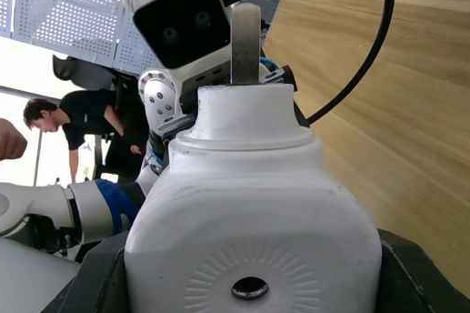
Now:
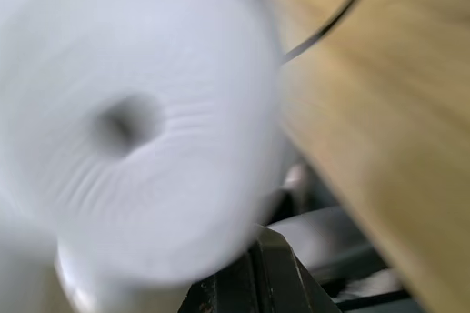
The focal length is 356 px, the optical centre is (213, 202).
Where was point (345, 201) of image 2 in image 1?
hidden
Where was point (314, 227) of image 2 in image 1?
hidden
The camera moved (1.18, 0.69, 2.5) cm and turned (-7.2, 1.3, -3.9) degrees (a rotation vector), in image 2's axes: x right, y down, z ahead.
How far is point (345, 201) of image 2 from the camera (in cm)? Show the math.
In image 1: hidden, so can't triangulate
Depth ~ 35.3 cm
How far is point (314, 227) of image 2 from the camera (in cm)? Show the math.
In image 1: hidden, so can't triangulate
Depth ~ 48.9 cm
